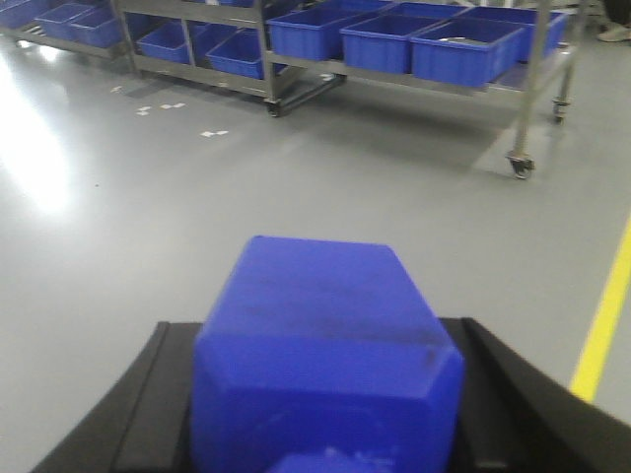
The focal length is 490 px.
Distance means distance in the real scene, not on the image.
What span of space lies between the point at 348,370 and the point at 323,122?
107.68 inches

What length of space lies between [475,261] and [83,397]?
127.8 centimetres

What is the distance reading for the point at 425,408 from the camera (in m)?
0.072

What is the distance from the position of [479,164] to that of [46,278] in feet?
6.074

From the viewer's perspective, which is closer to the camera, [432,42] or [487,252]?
[487,252]

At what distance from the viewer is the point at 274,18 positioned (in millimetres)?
2580

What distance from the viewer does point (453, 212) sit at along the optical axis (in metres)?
1.949

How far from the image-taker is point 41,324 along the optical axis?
5.148 ft

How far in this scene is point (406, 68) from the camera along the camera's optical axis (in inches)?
85.31

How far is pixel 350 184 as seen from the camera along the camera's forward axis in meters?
2.172

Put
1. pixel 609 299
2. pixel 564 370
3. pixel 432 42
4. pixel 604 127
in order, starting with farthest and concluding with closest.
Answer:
pixel 604 127
pixel 432 42
pixel 609 299
pixel 564 370

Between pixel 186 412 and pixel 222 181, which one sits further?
pixel 222 181

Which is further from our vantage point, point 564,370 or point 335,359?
point 564,370

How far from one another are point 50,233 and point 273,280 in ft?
7.126

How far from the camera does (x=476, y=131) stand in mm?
2536

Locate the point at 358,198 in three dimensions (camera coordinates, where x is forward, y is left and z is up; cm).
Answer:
(207.6, -19.1, 9.7)

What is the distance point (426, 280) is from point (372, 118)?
1375 mm

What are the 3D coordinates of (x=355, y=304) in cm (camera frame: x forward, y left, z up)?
(9.6, -0.8, -1.6)

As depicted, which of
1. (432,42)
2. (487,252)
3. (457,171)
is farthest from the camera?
(457,171)

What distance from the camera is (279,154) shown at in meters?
2.468

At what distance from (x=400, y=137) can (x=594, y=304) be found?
4.324 ft

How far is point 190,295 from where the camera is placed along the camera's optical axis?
163.5cm

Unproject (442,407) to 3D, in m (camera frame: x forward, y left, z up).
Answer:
(0.075, -0.020, -0.029)
